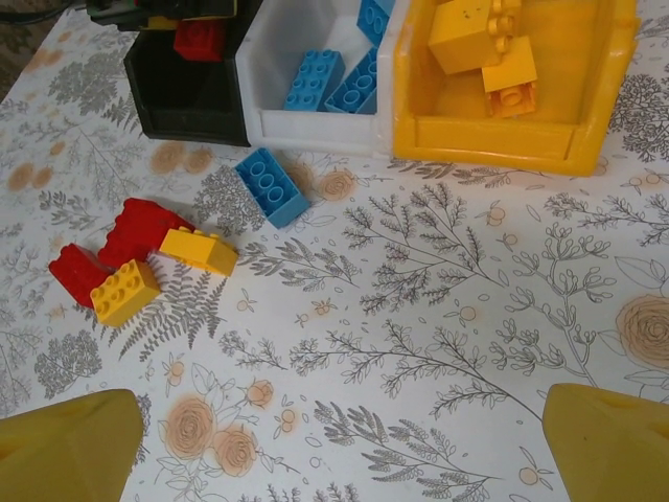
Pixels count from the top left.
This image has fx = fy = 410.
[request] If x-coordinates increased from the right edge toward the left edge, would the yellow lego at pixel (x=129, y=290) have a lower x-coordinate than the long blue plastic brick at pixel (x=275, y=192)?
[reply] No.
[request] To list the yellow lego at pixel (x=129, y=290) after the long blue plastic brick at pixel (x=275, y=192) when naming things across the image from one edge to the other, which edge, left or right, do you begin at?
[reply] Right.
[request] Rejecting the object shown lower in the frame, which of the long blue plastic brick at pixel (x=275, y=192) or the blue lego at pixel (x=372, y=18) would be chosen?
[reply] The blue lego.
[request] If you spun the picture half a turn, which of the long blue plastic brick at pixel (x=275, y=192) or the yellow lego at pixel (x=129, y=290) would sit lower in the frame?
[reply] The long blue plastic brick.
